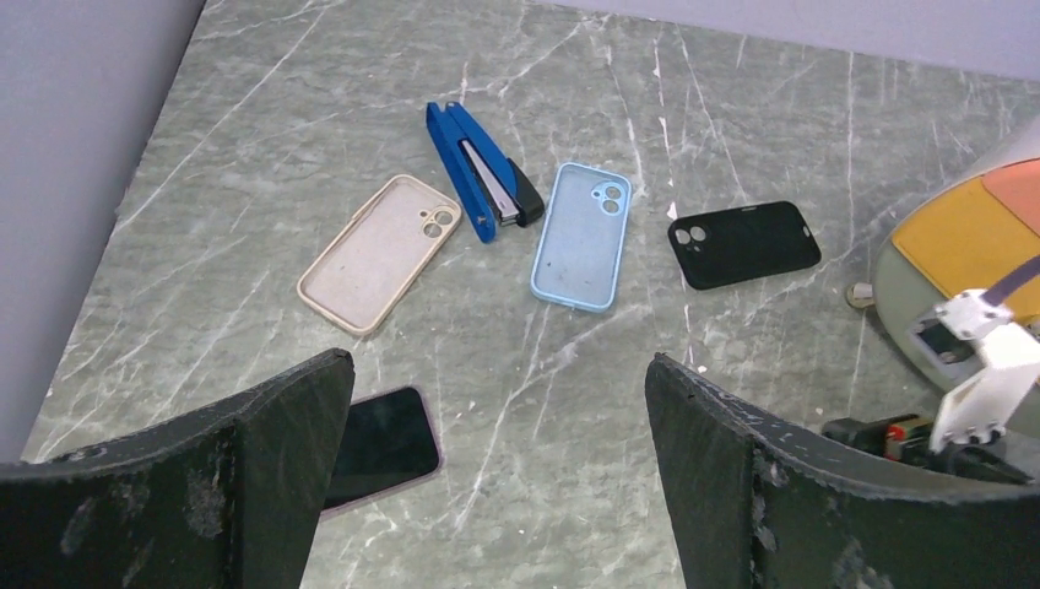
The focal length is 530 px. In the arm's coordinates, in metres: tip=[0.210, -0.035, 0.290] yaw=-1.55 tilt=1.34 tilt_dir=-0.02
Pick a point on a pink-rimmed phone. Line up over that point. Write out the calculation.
Pink-rimmed phone: pixel (382, 449)
Spot straight below the gripper: (447, 481)
Offset right in the image ≈ -0.051 m
Offset up in the image ≈ 0.020 m
Image right, in the arm's axes = (cos(yaw), sin(yaw)) = (cos(-1.55), sin(-1.55)) = (0.021, -1.000)
Image up, in the arm's axes = (-sin(yaw), cos(yaw)) = (1.000, 0.021)
Move = offset right × image right + offset up × image up = -0.051 × (0.021, -1.000) + 0.020 × (1.000, 0.021) = (0.019, 0.051) m
Target = tip + move = (0.210, -0.035) + (0.019, 0.051) = (0.229, 0.016) m
Distance to move = √(0.019² + 0.051²) = 0.054 m
Lined up already (within 0.02 m)? 0.054 ≥ 0.02, so no
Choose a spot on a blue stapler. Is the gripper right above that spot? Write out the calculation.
Blue stapler: pixel (483, 172)
Spot straight below the gripper: (447, 481)
Offset right in the image ≈ 0.013 m
Offset up in the image ≈ 0.271 m
Image right, in the arm's axes = (cos(yaw), sin(yaw)) = (cos(-1.55), sin(-1.55)) = (0.021, -1.000)
Image up, in the arm's axes = (-sin(yaw), cos(yaw)) = (1.000, 0.021)
Move = offset right × image right + offset up × image up = 0.013 × (0.021, -1.000) + 0.271 × (1.000, 0.021) = (0.271, -0.007) m
Target = tip + move = (0.210, -0.035) + (0.271, -0.007) = (0.481, -0.042) m
Distance to move = √(0.271² + (-0.007)²) = 0.271 m
Lined up (within 0.02 m)? 0.271 ≥ 0.02, so no
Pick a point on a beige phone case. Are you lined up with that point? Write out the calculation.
Beige phone case: pixel (382, 252)
Spot straight below the gripper: (447, 481)
Offset right in the image ≈ -0.071 m
Offset up in the image ≈ 0.189 m
Image right, in the arm's axes = (cos(yaw), sin(yaw)) = (cos(-1.55), sin(-1.55)) = (0.021, -1.000)
Image up, in the arm's axes = (-sin(yaw), cos(yaw)) = (1.000, 0.021)
Move = offset right × image right + offset up × image up = -0.071 × (0.021, -1.000) + 0.189 × (1.000, 0.021) = (0.188, 0.075) m
Target = tip + move = (0.210, -0.035) + (0.188, 0.075) = (0.398, 0.040) m
Distance to move = √(0.188² + 0.075²) = 0.202 m
Lined up (within 0.02 m)? 0.202 ≥ 0.02, so no
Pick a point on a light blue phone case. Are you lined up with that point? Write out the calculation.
Light blue phone case: pixel (583, 237)
Spot straight below the gripper: (447, 481)
Offset right in the image ≈ 0.112 m
Offset up in the image ≈ 0.223 m
Image right, in the arm's axes = (cos(yaw), sin(yaw)) = (cos(-1.55), sin(-1.55)) = (0.021, -1.000)
Image up, in the arm's axes = (-sin(yaw), cos(yaw)) = (1.000, 0.021)
Move = offset right × image right + offset up × image up = 0.112 × (0.021, -1.000) + 0.223 × (1.000, 0.021) = (0.225, -0.107) m
Target = tip + move = (0.210, -0.035) + (0.225, -0.107) = (0.435, -0.142) m
Distance to move = √(0.225² + (-0.107)²) = 0.249 m
Lined up (within 0.02 m)? 0.249 ≥ 0.02, so no
